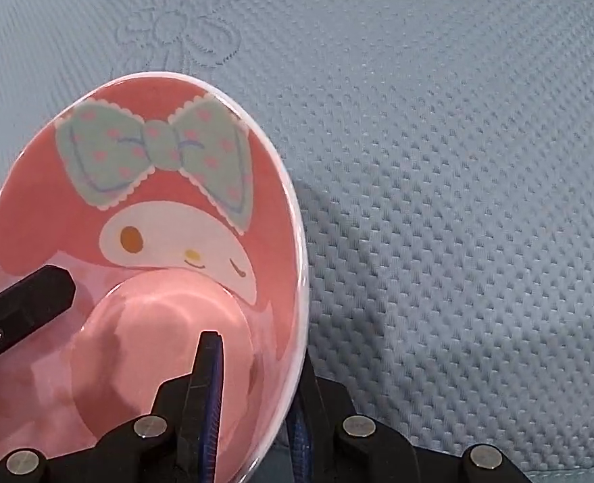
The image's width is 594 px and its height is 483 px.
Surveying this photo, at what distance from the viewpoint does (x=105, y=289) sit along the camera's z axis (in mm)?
163

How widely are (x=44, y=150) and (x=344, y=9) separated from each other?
153 millimetres

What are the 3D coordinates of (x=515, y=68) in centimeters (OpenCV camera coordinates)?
(9.9, -7.5, 15.6)

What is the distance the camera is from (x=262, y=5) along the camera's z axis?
20.0 cm

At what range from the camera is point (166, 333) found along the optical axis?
158mm

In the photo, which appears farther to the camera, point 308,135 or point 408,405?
point 308,135

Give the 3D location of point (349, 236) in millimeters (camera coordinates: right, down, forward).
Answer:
(20, -2, 159)

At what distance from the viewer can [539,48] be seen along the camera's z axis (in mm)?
155

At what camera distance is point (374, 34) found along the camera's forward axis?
178 millimetres

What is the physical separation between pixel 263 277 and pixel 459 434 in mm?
90

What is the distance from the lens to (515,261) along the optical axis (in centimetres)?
14.0

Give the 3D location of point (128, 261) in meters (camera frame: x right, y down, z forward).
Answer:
(-0.069, 0.008, 0.162)

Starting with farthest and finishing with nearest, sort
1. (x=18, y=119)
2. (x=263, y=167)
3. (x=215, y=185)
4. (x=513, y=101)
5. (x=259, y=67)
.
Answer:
(x=18, y=119) > (x=259, y=67) > (x=513, y=101) > (x=215, y=185) > (x=263, y=167)

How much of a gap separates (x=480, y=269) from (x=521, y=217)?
2.6 cm

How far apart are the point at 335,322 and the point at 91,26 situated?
0.25 m

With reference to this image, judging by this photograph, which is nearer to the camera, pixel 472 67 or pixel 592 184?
pixel 592 184

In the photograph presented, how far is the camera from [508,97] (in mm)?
154

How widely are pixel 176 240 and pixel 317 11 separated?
135 mm

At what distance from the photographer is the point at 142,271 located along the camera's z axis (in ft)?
0.54

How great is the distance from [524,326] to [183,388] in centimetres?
11.7

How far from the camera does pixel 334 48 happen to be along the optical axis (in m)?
0.18

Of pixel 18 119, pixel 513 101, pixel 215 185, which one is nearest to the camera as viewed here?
pixel 215 185

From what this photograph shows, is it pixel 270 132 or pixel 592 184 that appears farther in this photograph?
pixel 270 132
